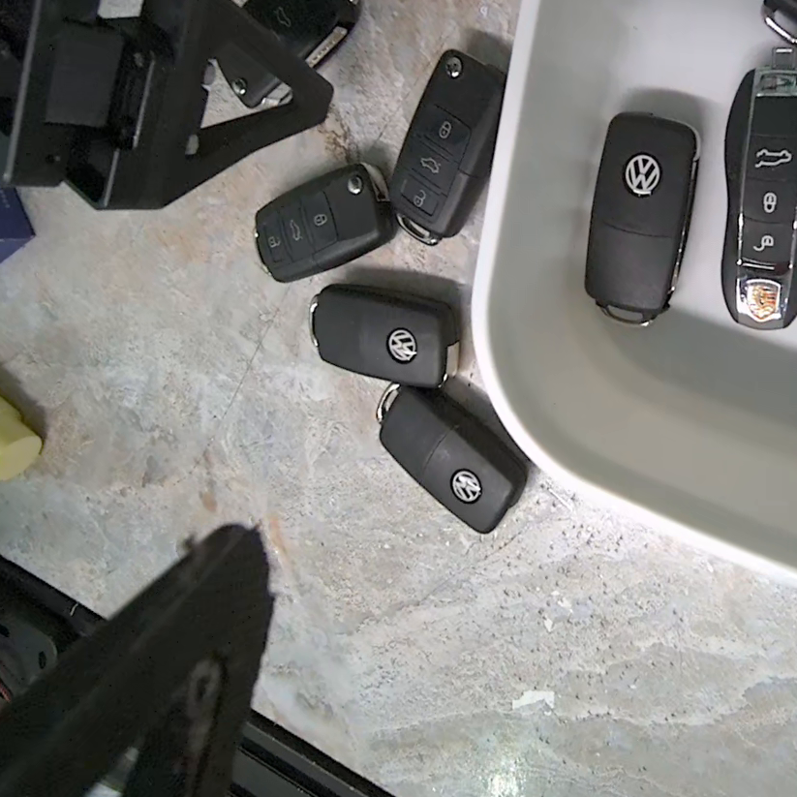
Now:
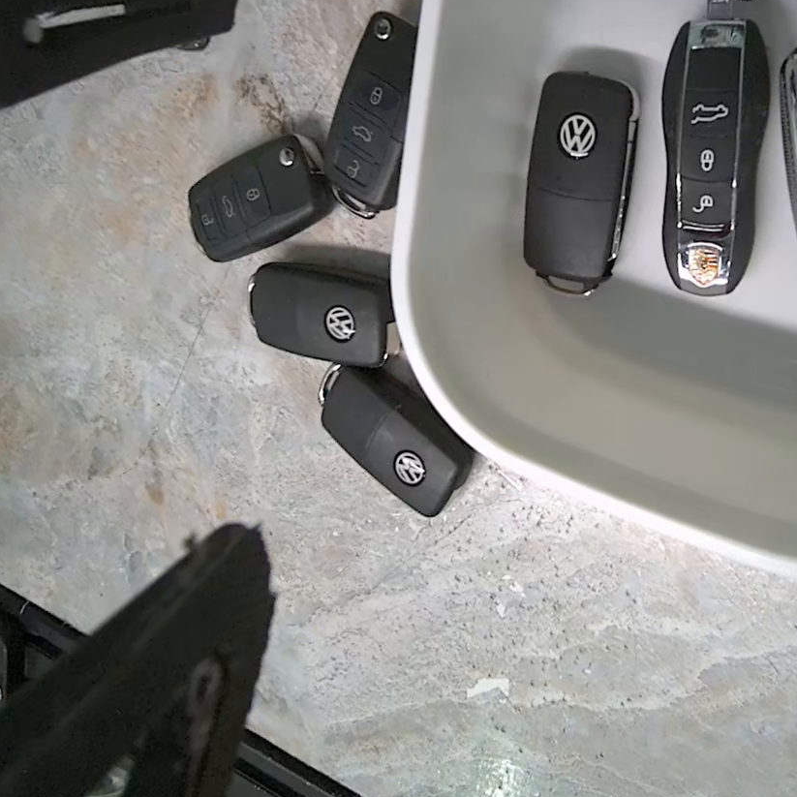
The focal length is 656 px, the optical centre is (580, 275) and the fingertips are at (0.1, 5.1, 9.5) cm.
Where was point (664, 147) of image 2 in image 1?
[726, 189]
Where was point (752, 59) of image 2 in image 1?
out of view
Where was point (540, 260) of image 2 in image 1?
[601, 290]
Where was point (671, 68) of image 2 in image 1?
[735, 113]
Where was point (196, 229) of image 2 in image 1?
[261, 251]
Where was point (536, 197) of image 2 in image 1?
[599, 231]
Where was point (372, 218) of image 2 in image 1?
[435, 245]
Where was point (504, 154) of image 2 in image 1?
[570, 189]
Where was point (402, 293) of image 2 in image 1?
[479, 325]
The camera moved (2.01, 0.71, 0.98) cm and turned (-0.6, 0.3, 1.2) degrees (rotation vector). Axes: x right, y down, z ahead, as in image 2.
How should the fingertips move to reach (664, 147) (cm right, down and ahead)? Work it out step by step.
Match in image 1: (726, 189)
Lens distortion: small
With the camera's turn undone = (726, 189) rotated by (0.6, -0.3, -1.2) degrees = (721, 179)
Shift in x = 721 − 664 = 57 px
Pixels from centre = 721 − 580 = 141 px
Depth = (focal length × move right − pixels from centre × move ahead) / shift = (656 × 2.01 − 141 × 0.98) / 57 = (1318.56 − 138.18) / 57 = 1180.38 / 57 = 20.7 cm
Right of the camera ≈ 2.7 cm
Down from the camera ≈ -3.8 cm
Offset = (right, down, depth) − fingertips = (2.7, -3.8, 20.7) − (0.1, 5.1, 9.5) = (2.6, -8.9, 11.2) cm
If I closed now, would that point be between the fingertips? no
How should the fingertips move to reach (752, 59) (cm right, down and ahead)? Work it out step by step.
Match in image 1: out of view, so can't triangulate
Depth ≈ 19.7 cm
Right of the camera ≈ 5.2 cm
Down from the camera ≈ -6.1 cm
Offset = (right, down, depth) − fingertips = (5.2, -6.1, 19.7) − (0.1, 5.1, 9.5) = (5.1, -11.2, 10.2) cm
If I closed now, would that point be between the fingertips? no
